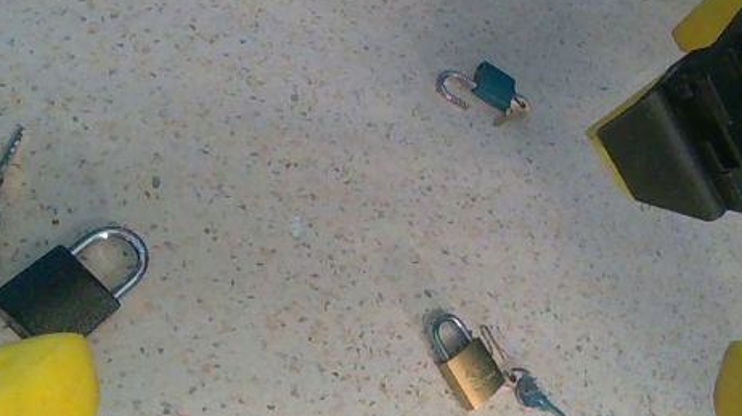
Query: Putting the brass padlock at [469, 360] and the black padlock at [66, 285] in a lunchbox without changing their sideways order in the image, on which side does the brass padlock at [469, 360] end up: right or left?
Result: right
Query: For someone standing across from the camera and looking straight back at it, is the brass padlock at [469, 360] to the left or right of the black padlock at [66, 285]?
Result: left
